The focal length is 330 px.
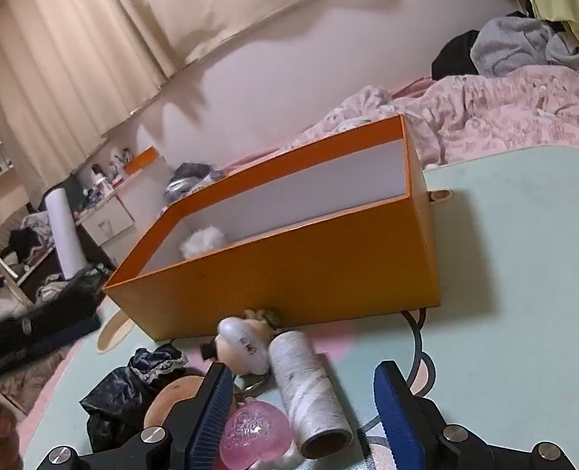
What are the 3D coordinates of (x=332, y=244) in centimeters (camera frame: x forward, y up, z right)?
(15.4, -0.5, 2.0)

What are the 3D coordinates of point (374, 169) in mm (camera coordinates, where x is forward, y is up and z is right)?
(249, 52, 65)

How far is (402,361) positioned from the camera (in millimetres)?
146

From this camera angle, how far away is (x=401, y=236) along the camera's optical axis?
0.466 ft

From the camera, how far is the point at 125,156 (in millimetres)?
1770

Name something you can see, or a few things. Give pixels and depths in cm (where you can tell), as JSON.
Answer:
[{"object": "orange box", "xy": [302, 268], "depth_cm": 16.8}, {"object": "brown puff", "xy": [172, 395]}, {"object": "black cloth", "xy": [124, 396], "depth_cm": 16.5}, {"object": "white fluffy ball", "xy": [202, 240], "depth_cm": 31.9}, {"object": "mint table", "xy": [528, 251], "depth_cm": 15.6}, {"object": "white figurine", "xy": [243, 344], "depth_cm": 16.6}]

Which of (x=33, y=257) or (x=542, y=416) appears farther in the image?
(x=33, y=257)

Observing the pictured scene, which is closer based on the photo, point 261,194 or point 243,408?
point 243,408

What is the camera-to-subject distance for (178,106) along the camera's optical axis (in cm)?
153.9

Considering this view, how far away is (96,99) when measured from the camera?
1.494 meters

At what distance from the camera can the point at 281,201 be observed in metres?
0.296

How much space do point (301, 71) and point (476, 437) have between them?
1469 millimetres

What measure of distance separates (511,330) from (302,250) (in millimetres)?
110

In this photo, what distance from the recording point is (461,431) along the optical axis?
0.065 metres

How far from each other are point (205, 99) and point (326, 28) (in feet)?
2.158

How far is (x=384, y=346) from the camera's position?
159mm

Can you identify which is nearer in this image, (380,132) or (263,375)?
(263,375)

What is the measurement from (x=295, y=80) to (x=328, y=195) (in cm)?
124.9
